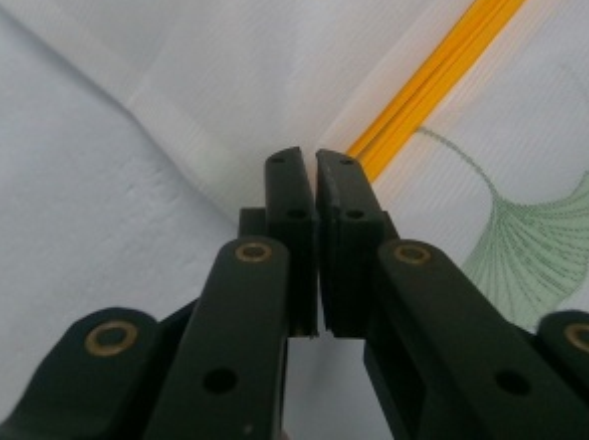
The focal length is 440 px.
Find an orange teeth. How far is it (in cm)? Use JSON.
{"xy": [445, 61], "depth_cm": 13.5}
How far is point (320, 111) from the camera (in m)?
0.13
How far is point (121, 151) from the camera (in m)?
0.13
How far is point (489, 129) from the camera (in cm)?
13.1
